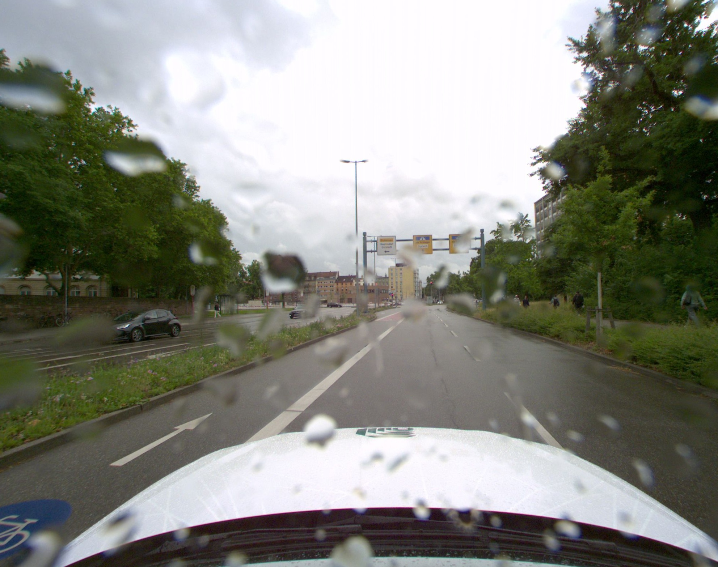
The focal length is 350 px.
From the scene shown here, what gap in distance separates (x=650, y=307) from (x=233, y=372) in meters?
19.1

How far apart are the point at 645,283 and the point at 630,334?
12167 millimetres

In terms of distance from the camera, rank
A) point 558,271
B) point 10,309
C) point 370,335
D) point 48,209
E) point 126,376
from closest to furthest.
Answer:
point 126,376 < point 370,335 < point 48,209 < point 10,309 < point 558,271

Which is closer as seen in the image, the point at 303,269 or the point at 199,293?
the point at 199,293

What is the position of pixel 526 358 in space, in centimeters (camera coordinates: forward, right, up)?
(858, 426, -188)

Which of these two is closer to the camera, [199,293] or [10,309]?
[10,309]

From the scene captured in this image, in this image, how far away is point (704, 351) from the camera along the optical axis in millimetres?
5187

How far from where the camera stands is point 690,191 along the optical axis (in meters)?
16.7

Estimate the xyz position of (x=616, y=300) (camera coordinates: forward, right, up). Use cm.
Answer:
(1948, 1504, -99)

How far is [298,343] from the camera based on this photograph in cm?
1092

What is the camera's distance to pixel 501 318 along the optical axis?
61.0 feet

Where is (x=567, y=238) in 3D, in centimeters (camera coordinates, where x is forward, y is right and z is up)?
(1038, 640, 136)

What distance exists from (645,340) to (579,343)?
3.43m

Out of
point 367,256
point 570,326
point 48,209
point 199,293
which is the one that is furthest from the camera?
point 199,293

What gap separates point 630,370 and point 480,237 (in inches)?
1008

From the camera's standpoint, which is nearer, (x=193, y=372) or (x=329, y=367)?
(x=193, y=372)

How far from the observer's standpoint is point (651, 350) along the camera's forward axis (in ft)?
22.1

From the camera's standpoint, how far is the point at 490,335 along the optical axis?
14.6 meters

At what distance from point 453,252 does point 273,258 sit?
4722 cm

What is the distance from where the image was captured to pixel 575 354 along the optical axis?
9021 millimetres

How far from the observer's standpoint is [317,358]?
29.1 ft

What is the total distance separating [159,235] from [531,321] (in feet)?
93.5

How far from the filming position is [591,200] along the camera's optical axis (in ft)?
33.8
